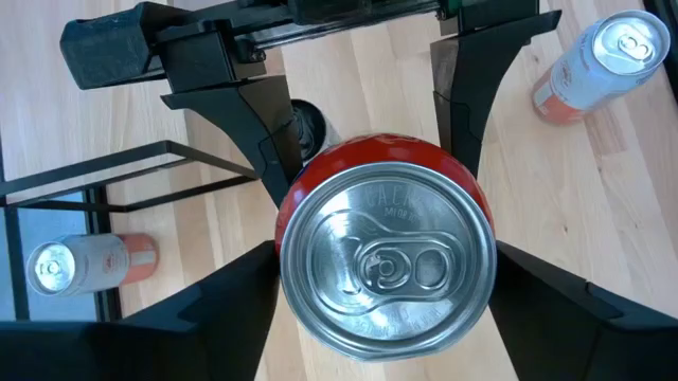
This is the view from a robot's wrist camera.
[INFO] Euclidean distance to the can located at 616,56 from fingertips: 30 cm
[INFO] tool-frame planar end effector move to the red canned beverage located at 78,264: Left: 28 cm / down: 13 cm
[INFO] fingers to the red canned beverage located at 78,264 forward along the tool axis: 20 cm
